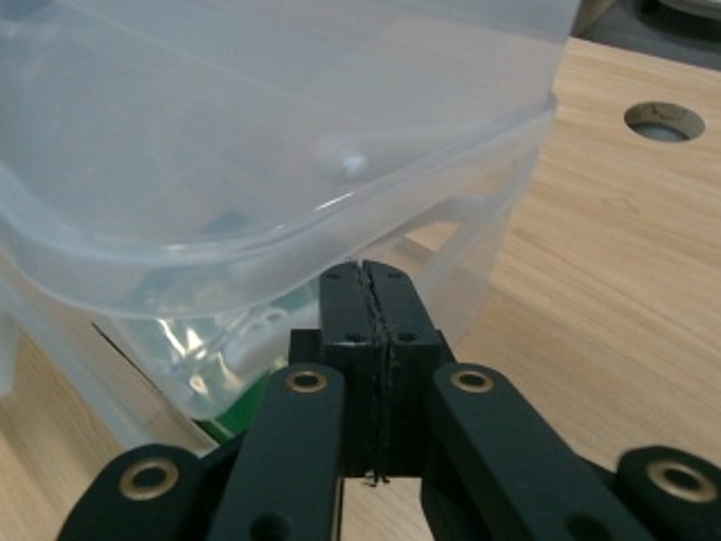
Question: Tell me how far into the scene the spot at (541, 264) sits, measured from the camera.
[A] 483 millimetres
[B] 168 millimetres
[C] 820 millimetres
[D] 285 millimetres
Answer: [D]

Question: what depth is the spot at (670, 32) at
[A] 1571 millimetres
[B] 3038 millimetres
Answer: [A]

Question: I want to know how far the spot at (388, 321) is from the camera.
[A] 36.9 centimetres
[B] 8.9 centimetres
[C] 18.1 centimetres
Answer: [B]

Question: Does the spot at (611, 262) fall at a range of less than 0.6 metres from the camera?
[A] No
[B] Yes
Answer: [B]

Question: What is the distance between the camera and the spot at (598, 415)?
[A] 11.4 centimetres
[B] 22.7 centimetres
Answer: [B]

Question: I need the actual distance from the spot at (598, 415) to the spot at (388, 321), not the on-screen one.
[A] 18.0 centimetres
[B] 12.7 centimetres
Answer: [A]

